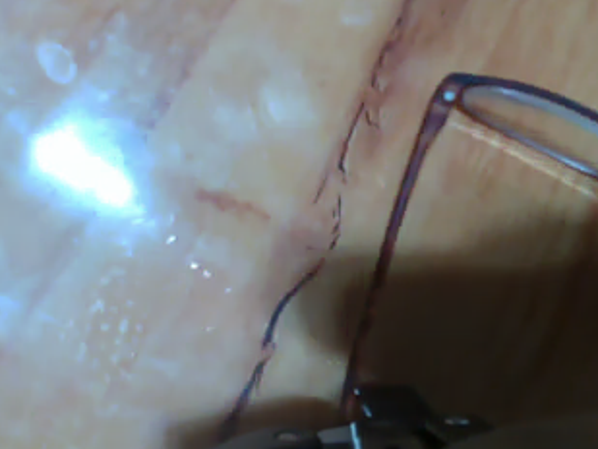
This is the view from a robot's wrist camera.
How far away from the viewer does the point at (142, 194) sit? [metres] Return JSON.
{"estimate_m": 0.223}
Find the depth of the point at (175, 316). [metres] Return JSON.
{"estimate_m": 0.224}
What's the length of the vector from the point at (175, 316) to the point at (339, 213)? [metres] Return JSON.
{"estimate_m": 0.050}
